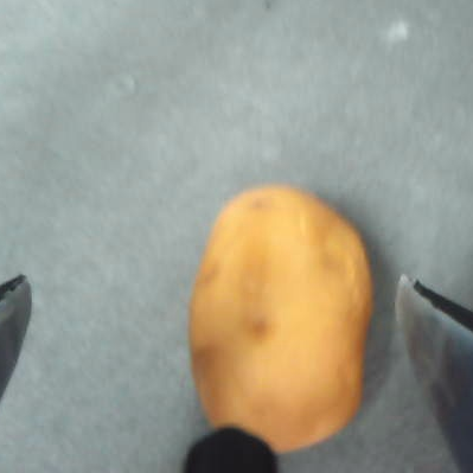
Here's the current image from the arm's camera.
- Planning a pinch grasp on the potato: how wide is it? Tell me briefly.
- The estimated width of the potato is 2.3 in.
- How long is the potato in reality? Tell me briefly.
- The object referred to as the potato is roughly 3.2 in long.
